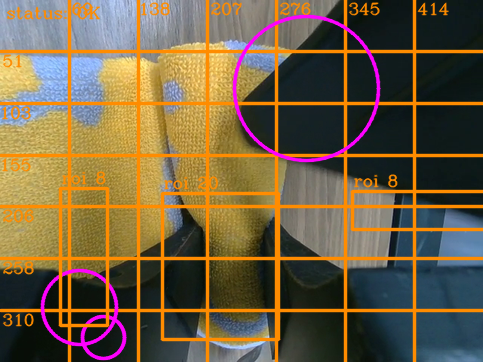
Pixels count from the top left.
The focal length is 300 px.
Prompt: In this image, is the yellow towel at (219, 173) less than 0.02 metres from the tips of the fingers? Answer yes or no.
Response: no

